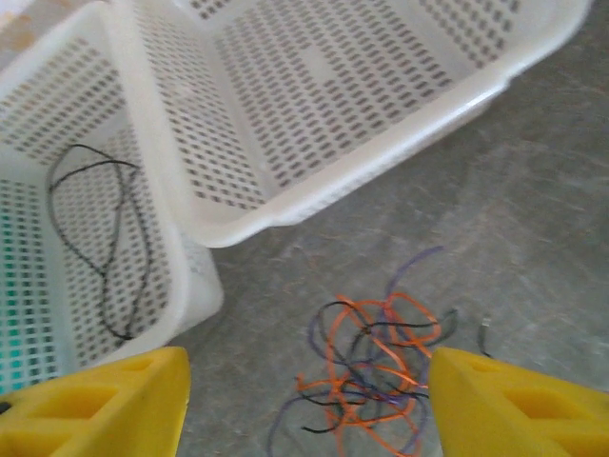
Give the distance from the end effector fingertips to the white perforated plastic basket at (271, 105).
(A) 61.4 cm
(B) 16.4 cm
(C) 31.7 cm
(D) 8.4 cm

(C)

